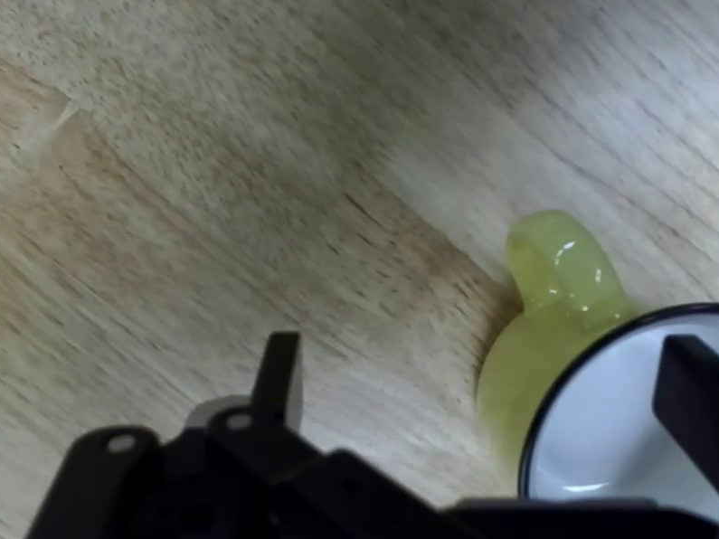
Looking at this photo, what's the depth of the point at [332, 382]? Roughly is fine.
roughly 26 cm
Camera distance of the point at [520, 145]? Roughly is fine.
roughly 25 cm
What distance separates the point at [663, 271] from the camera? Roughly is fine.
roughly 26 cm
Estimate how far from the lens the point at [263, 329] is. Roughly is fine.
roughly 26 cm
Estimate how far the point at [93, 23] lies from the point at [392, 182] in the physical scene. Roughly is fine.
roughly 12 cm
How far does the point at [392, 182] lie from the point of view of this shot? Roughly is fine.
roughly 25 cm
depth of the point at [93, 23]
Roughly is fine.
roughly 24 cm
